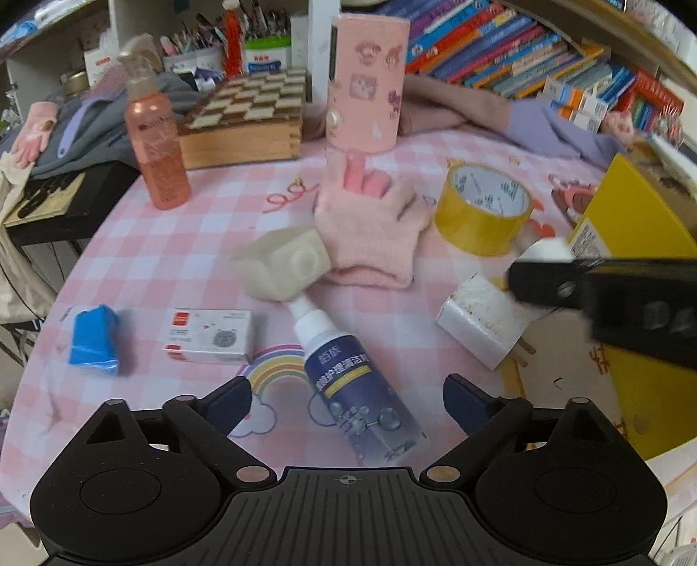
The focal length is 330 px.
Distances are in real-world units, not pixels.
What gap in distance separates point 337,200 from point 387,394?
16.8 cm

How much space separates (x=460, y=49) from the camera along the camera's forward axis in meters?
0.432

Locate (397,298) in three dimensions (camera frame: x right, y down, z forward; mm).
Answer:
(33, -2, 226)

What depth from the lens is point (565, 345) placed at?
8.21 inches

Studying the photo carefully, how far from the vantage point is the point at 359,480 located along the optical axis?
59mm

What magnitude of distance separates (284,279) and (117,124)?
367 mm

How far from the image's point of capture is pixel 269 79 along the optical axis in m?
0.411

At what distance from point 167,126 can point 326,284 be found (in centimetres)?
19.9

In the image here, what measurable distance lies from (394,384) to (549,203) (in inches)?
12.16

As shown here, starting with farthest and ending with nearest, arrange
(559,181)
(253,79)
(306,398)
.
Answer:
(253,79) > (559,181) > (306,398)

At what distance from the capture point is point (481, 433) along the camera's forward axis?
74mm

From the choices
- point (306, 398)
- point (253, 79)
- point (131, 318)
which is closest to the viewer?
point (306, 398)

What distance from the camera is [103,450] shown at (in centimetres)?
5.5

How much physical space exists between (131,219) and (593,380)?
1.431 feet

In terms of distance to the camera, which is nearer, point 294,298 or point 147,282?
point 294,298

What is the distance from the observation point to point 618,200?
0.188m

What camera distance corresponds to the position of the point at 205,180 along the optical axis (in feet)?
1.006

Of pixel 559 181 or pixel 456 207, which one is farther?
pixel 559 181

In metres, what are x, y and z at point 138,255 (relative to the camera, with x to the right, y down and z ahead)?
(-0.184, -0.039, 0.238)

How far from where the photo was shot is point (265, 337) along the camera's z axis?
0.658 feet

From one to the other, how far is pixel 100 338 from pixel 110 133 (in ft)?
1.051

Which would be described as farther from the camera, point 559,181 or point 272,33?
point 272,33

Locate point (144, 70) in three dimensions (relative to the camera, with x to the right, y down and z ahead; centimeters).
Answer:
(-16.7, -18.7, 17.4)
